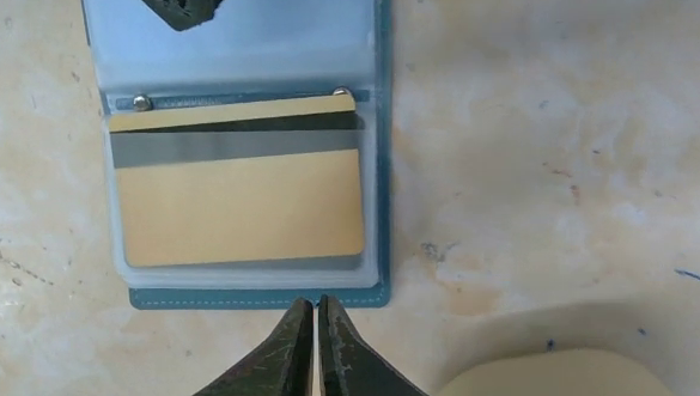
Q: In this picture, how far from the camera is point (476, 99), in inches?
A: 7.3 in.
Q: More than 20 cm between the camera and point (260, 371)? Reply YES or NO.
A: NO.
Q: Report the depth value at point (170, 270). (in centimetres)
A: 18.5 cm.
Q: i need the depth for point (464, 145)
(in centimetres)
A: 18.8 cm.
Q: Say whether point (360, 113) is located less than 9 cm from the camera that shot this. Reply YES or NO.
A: NO.
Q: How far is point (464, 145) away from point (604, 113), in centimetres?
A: 4.8 cm.
